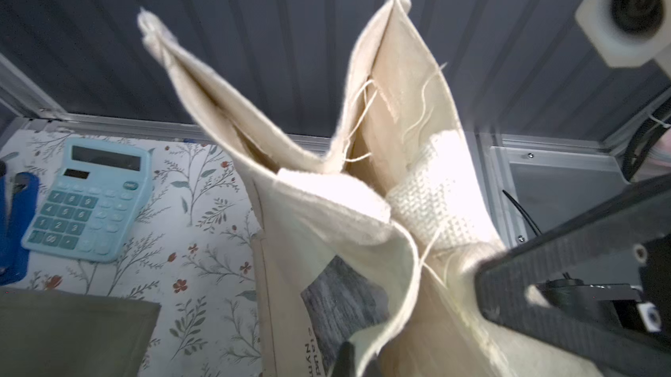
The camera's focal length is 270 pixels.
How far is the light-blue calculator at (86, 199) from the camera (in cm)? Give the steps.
Actual size ≈ 12.2 cm
Edges: (52, 184), (134, 221)
Apparent size = √((134 − 52)² + (221 − 184)²) = 90 px
Distance from the camera = focal length × actual size ÷ apparent size = 270 × 12.2 ÷ 90 = 36.6 cm
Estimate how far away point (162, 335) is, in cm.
31.0
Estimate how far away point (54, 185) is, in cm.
35.8
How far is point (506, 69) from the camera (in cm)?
37.0
